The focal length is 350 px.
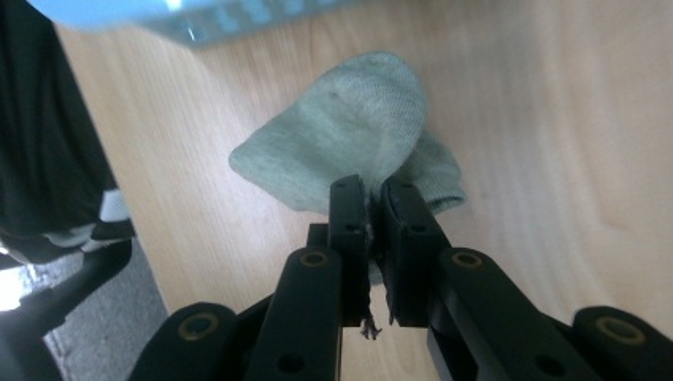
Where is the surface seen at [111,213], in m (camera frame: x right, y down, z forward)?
(-0.168, 0.018, 0.257)

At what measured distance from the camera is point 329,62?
6.73 inches

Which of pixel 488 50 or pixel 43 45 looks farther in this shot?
pixel 43 45

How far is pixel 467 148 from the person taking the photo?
0.581 feet

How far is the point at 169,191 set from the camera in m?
0.18

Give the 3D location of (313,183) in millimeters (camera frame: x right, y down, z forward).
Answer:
(-7, -2, 111)

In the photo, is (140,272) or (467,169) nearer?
(467,169)

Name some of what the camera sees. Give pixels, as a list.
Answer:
- grey-green knitted sock (357, 132)

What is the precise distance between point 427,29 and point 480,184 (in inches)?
3.26

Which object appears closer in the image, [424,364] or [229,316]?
[229,316]

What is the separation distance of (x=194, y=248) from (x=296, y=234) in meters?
0.06

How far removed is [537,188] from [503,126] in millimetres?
38

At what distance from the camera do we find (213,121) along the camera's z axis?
0.579 feet

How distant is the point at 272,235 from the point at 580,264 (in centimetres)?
16.8

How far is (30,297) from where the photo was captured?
1.065 ft

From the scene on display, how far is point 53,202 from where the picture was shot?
0.830ft

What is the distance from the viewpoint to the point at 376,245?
99 millimetres

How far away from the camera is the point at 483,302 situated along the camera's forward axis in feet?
0.20
